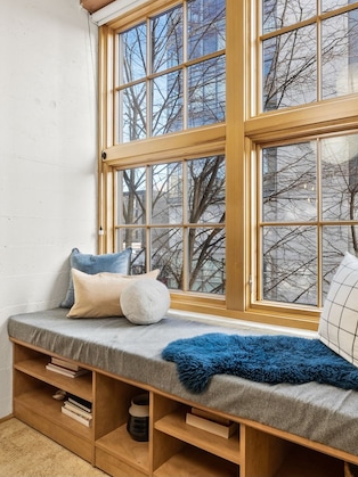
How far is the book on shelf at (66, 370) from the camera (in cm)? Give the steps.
Endpoints: (45, 366), (84, 373)
Actual size ≈ 20.8 cm
Size in pixels = sqrt((84 - 45)^2 + (373 - 366)^2) = 40 px
Focal length ≈ 340 px
Depth = focal length * actual size / size in pixels = 340 * 20.8 / 40 = 176.8 cm
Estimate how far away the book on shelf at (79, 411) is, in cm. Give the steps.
Endpoints: (64, 401), (92, 417)
Actual size ≈ 15.8 cm
Size in pixels = sqrt((92 - 64)^2 + (417 - 401)^2) = 32 px
Depth = focal length * actual size / size in pixels = 340 * 15.8 / 32 = 167.9 cm
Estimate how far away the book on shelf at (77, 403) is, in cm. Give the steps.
Endpoints: (66, 396), (92, 408)
Actual size ≈ 14.5 cm
Size in pixels = sqrt((92 - 66)^2 + (408 - 396)^2) = 29 px
Depth = focal length * actual size / size in pixels = 340 * 14.5 / 29 = 170.0 cm
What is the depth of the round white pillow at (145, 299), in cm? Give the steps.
Endpoints: (119, 301), (170, 301)
Actual size ≈ 26.5 cm
Size in pixels = 170 - 119 = 51 px
Depth = focal length * actual size / size in pixels = 340 * 26.5 / 51 = 176.7 cm
